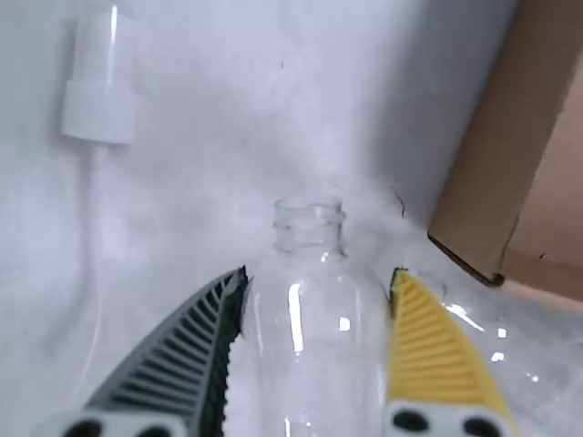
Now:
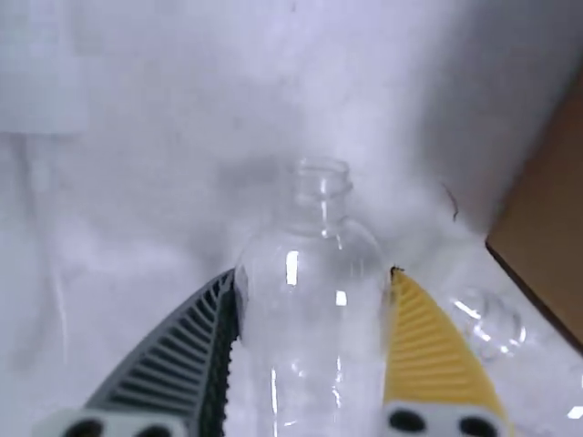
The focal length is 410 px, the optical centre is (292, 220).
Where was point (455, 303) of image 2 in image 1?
hidden
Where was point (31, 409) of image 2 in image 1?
[56, 406]
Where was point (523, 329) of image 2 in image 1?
[473, 316]
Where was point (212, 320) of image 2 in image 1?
on the gripper
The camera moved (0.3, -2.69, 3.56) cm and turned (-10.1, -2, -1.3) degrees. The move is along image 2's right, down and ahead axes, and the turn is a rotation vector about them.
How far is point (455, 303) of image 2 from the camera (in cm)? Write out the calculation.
Match in image 1: hidden, so can't triangulate
Depth by eye ≈ 14.3 cm
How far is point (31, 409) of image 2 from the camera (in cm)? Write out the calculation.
Match in image 1: (56, 406)
Lens distortion: small
Corrected for the turn = (56, 406) rotated by (10.1, 2, 1.3) degrees = (85, 317)
Parallax in y = 317 - 409 = -92 px
Pixels from centre = 317 - 220 = 97 px
Depth = (focal length * move down - pixels from centre * move ahead) / parallax = (410 * (-2.69) - 97 * 3.56) / (-92) = (-1102.9 - 345.32) / (-92) = -1448.22 / (-92) = 15.7 cm
